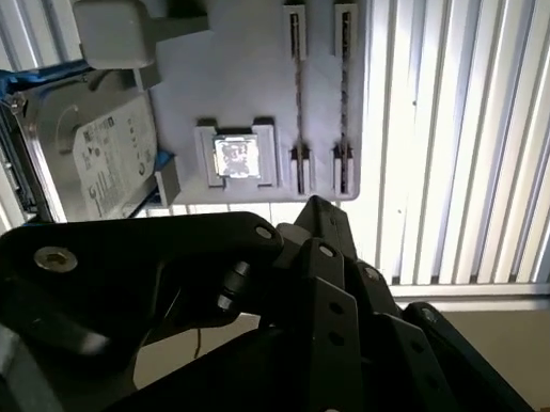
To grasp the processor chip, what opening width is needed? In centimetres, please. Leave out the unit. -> 3.6
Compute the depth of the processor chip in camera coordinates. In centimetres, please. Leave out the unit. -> 34.7
